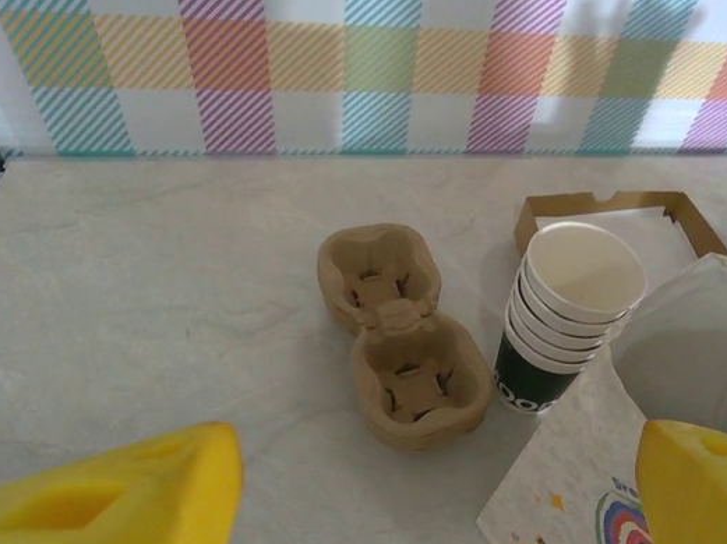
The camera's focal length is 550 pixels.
gripper to the brown cup carrier seen at (422, 375): go left or go right?
1) right 2) left
2) left
Tell me whether the jaws would still fall short of the brown cup carrier seen at (422, 375) once pushed 60 cm along their axis.
1) No 2) Yes
1) No
